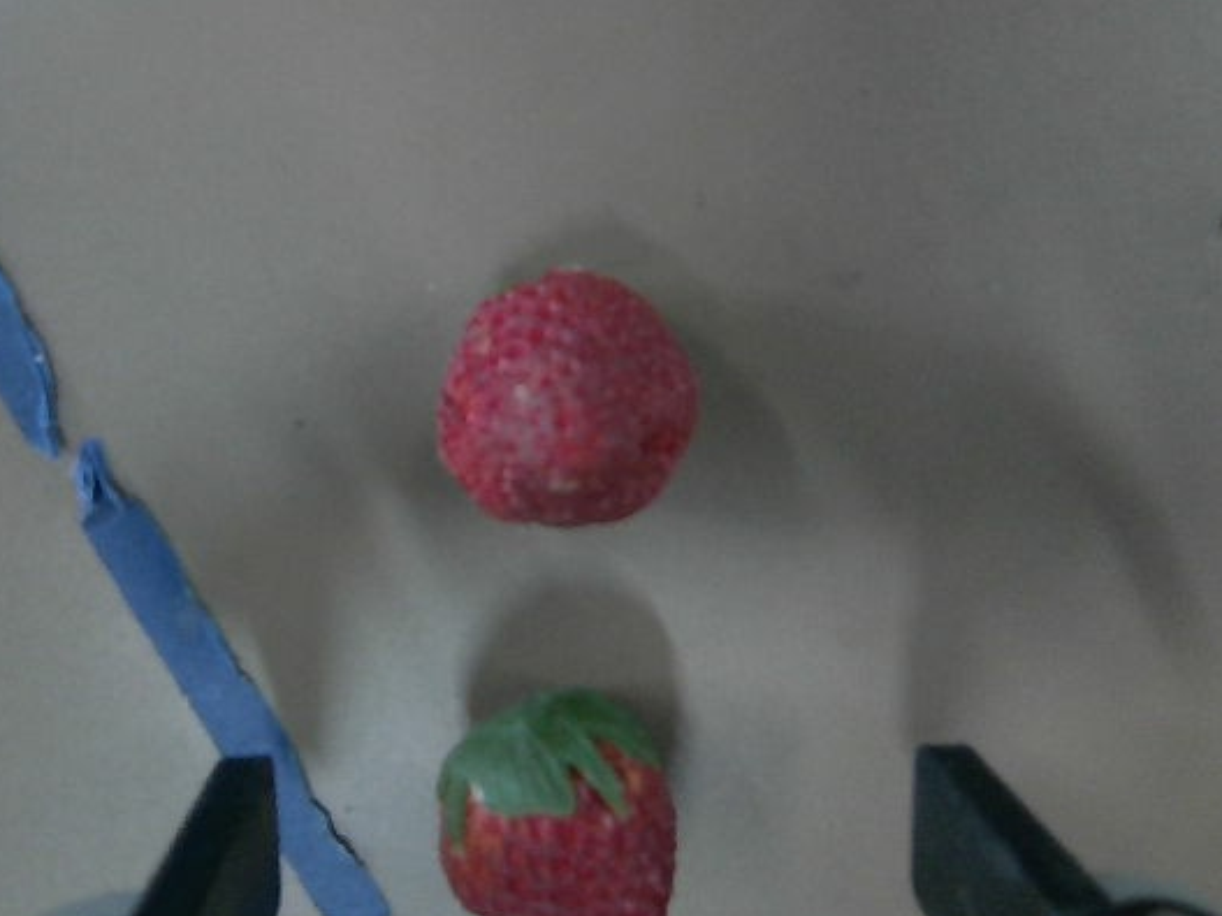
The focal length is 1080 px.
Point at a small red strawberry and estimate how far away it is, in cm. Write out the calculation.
Location: (557, 805)
Edges: (444, 816), (673, 816)
Apparent size = 673 - 444 = 229 px
Actual size ~ 3.0 cm
Depth = focal length * actual size / apparent size = 1080 * 3.0 / 229 = 14.1 cm
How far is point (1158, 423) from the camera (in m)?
0.147
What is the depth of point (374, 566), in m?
0.151
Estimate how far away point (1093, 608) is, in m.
0.152
